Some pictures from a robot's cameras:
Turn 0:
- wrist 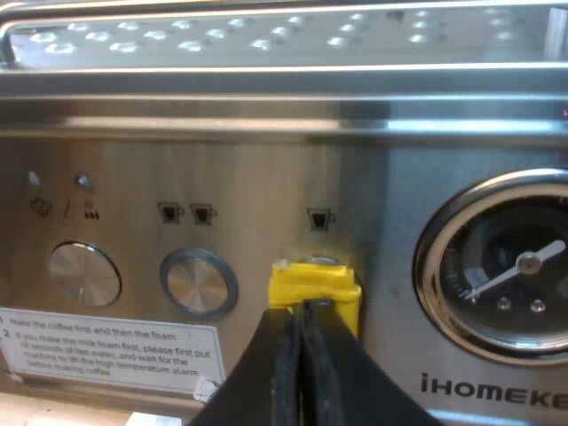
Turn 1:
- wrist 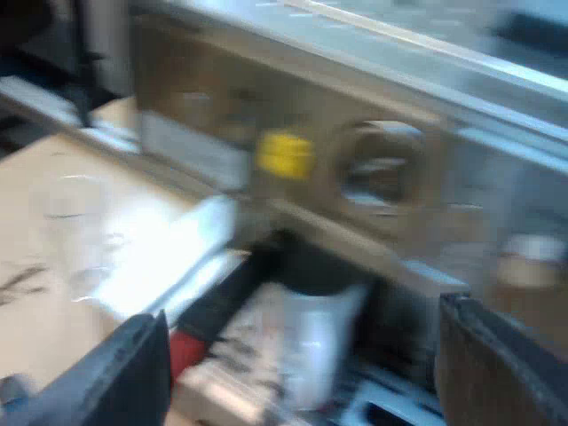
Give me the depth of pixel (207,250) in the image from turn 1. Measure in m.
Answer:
0.514
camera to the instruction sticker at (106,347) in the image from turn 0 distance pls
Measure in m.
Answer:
0.150
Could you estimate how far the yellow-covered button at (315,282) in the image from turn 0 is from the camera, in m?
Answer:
0.122
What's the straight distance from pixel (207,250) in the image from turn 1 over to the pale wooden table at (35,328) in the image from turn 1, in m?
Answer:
0.170
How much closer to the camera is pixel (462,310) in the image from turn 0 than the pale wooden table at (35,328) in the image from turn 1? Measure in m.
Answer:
0.377
